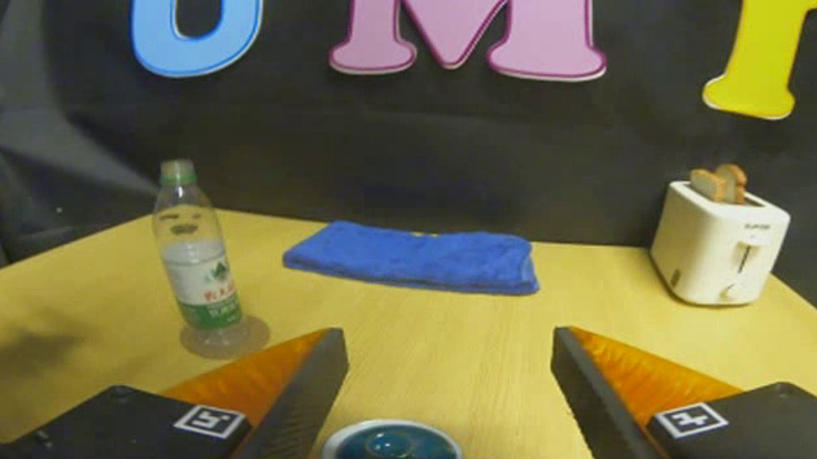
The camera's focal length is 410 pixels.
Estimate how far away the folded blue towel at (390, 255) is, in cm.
59.7
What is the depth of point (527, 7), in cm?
51.5
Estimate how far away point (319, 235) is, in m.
0.64
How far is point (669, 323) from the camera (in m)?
0.43
